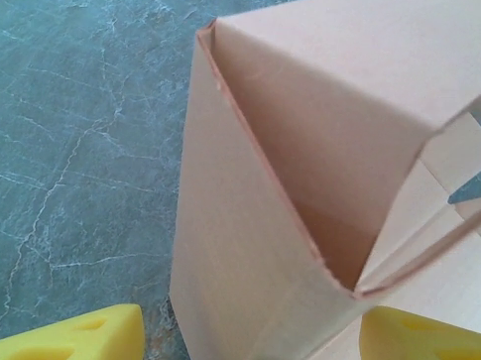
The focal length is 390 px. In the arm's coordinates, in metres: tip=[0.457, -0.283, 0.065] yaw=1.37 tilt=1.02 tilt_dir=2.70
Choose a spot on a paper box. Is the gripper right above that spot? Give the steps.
Paper box: at (333, 138)
Spot straight below the gripper: (251, 322)
Error right in the picture ≈ -0.009 m (as if seen from straight overhead; perspective puts the point's pixel right of the landing spot)
Error up in the picture ≈ 0.014 m
Picture right, in the arm's axes = (cos(yaw), sin(yaw)) = (cos(1.37), sin(1.37)) = (0.199, 0.980)
Picture up, in the arm's axes = (-sin(yaw), cos(yaw)) = (-0.980, 0.199)
Move = error right * picture right + error up * picture up = -0.009 * (0.199, 0.980) + 0.014 * (-0.980, 0.199) = (-0.016, -0.006) m
Goal = tip + move = (0.457, -0.283) + (-0.016, -0.006) = (0.441, -0.289) m
Distance to move = sqrt((-0.016)^2 + (-0.006)^2) = 0.017 m
Lined up (within 0.02 m)? 0.017 < 0.02, so yes
